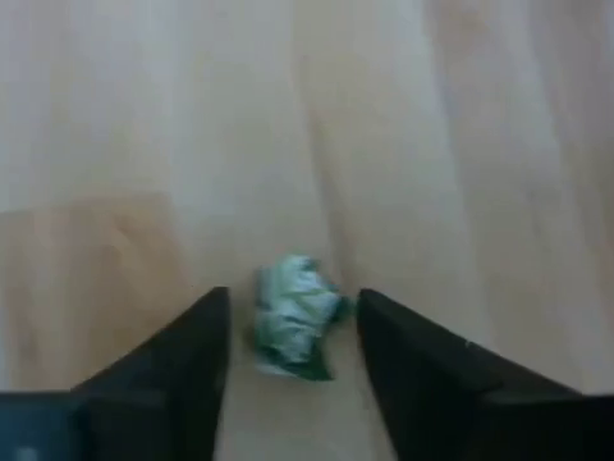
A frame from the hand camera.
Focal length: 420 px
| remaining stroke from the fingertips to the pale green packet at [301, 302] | 0.6 cm |
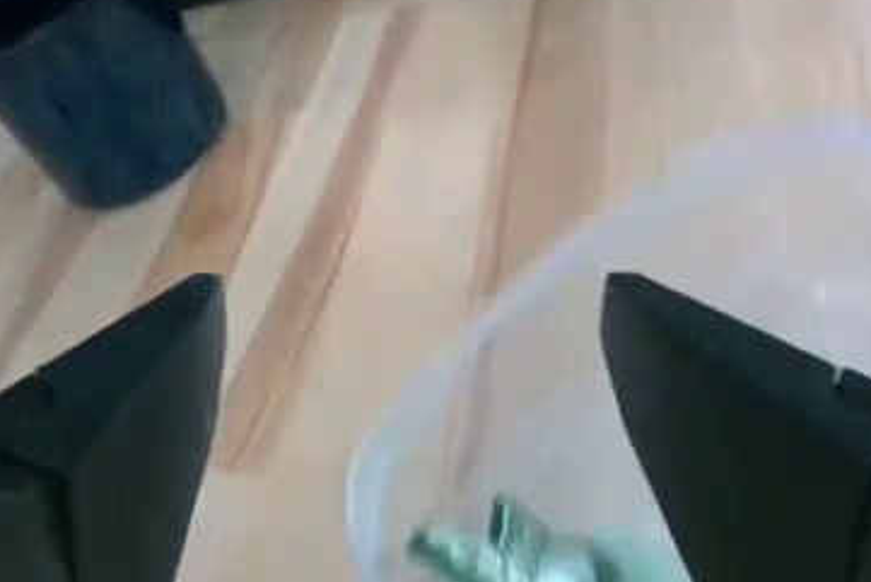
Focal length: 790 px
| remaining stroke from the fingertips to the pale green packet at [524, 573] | 2.9 cm |
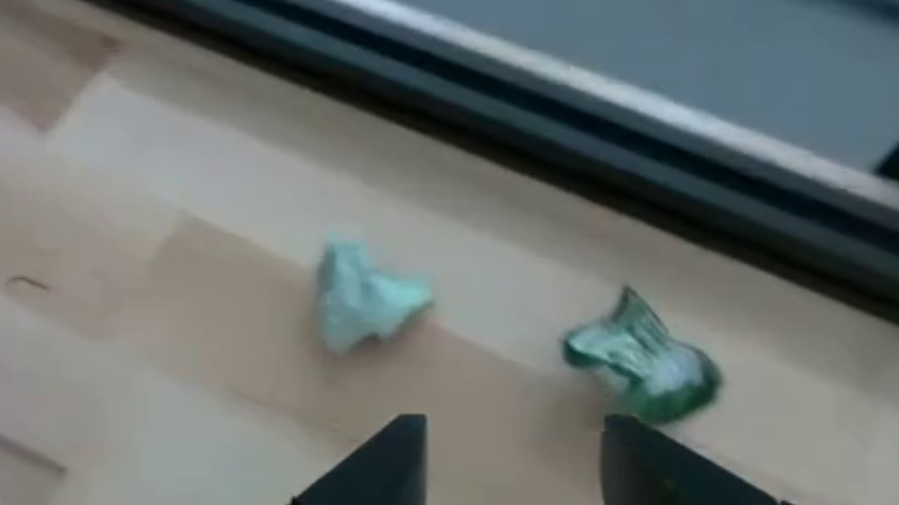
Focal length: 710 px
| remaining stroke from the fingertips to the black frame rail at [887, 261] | 7.9 cm |
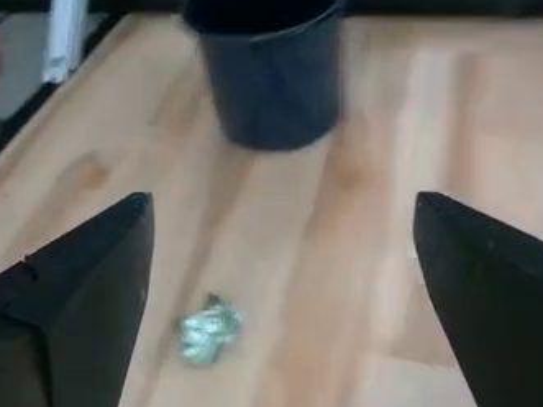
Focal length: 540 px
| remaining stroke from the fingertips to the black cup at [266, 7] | 25.9 cm |
